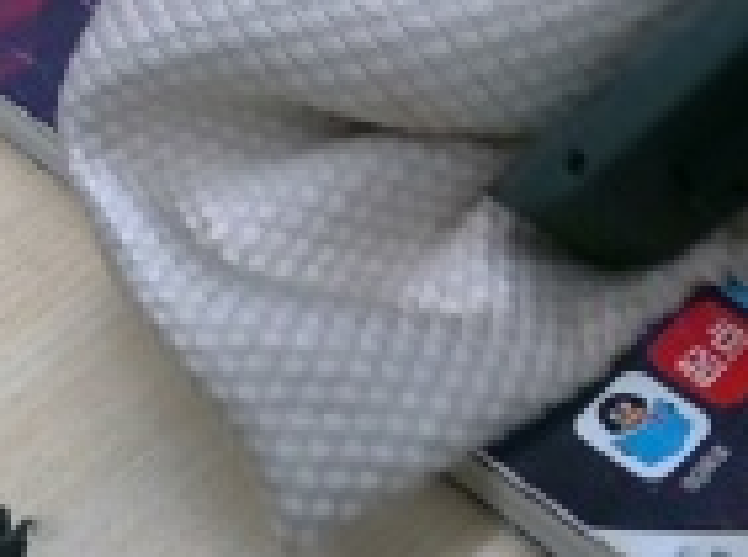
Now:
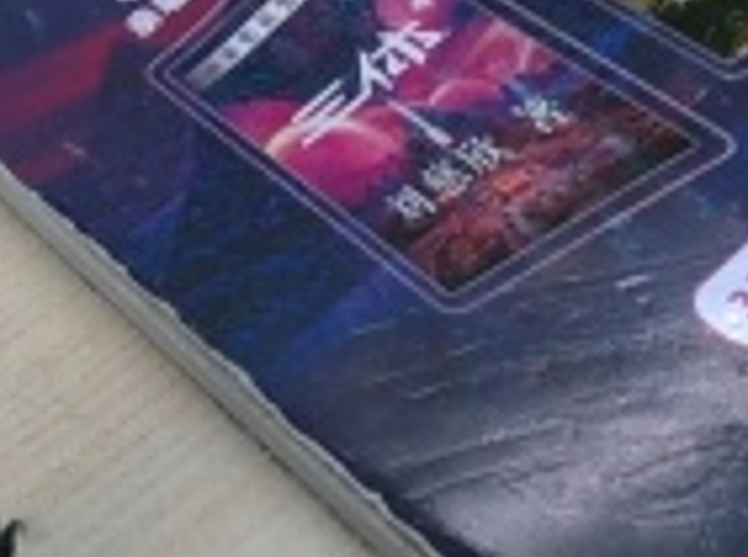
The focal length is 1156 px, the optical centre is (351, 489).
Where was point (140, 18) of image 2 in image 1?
out of view
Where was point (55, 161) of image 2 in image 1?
[8, 65]
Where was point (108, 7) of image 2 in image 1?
out of view
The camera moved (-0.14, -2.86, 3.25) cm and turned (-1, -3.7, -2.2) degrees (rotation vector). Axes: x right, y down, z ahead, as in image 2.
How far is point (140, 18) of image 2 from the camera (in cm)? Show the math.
In image 1: out of view, so can't triangulate
Depth by eye ≈ 15.6 cm
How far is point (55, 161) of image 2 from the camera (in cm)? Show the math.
In image 1: (8, 65)
Lens distortion: small
Corrected for the turn = (8, 65) rotated by (1, 3.7, 2.2) degrees = (102, 38)
Parallax in y = 38 - 161 = -123 px
Pixels from centre = 38 - 489 = -451 px
Depth = (focal length * move down - pixels from centre * move ahead) / parallax = (1156 * (-2.86) - (-451) * 3.25) / (-123) = (-3306.16 - (-1465.75)) / (-123) = -1840.41 / (-123) = 15.0 cm
